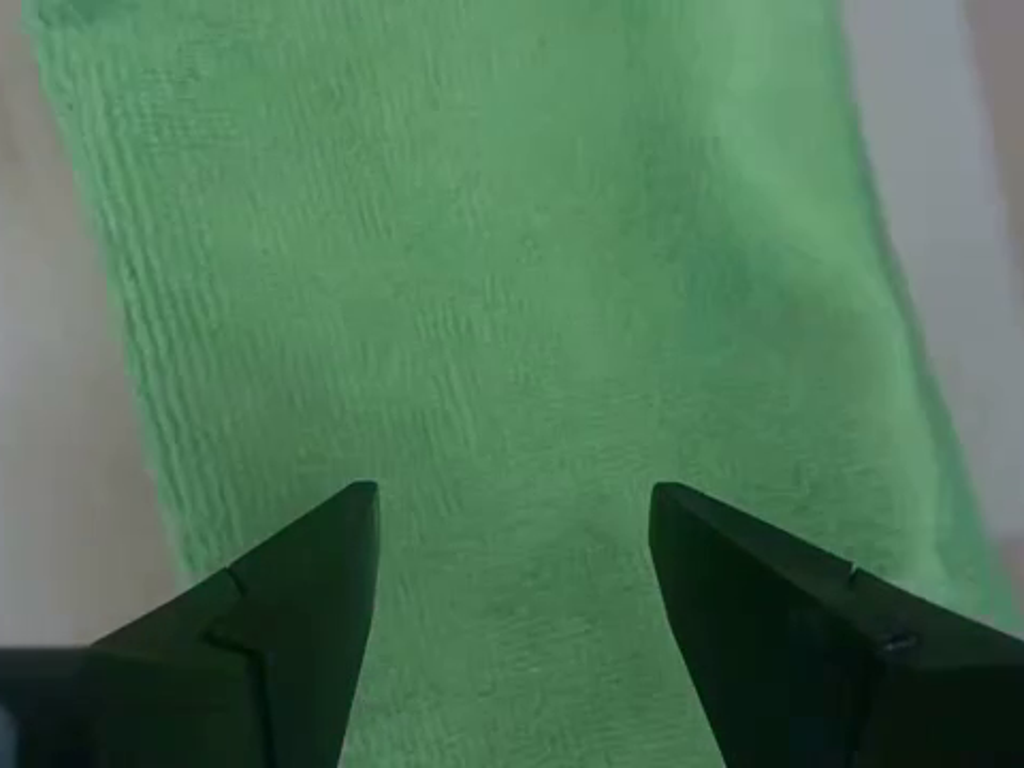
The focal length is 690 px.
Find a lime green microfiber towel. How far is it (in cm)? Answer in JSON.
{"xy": [483, 220], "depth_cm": 12.8}
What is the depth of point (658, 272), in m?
0.133
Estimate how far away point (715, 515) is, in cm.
9.0
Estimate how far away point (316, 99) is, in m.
0.123
